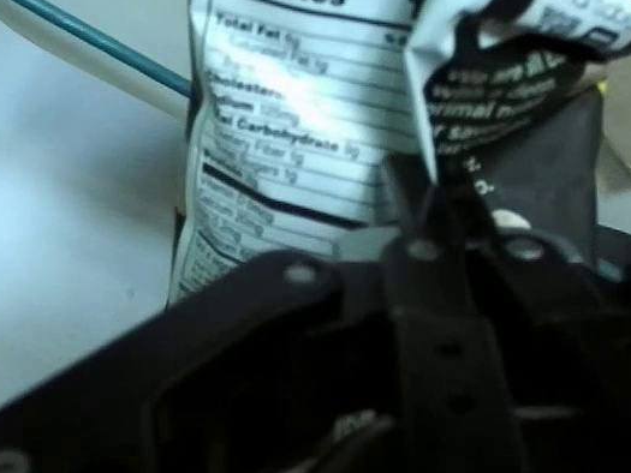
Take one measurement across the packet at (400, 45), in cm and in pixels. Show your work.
Actual size ~ 7.4 cm
Edge pixels: (190, 16), (598, 74)
Apparent size = sqrt((598 - 190)**2 + (74 - 16)**2) = 412 px
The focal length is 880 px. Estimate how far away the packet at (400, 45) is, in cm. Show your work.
Depth = focal length * actual size / apparent size = 880 * 7.4 / 412 = 15.8 cm
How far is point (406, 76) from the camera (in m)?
0.15
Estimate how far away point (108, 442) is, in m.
0.09
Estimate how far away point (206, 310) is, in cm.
11.2
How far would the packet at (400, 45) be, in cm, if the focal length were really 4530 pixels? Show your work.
Depth = focal length * actual size / apparent size = 4530 * 7.4 / 412 = 81.4 cm
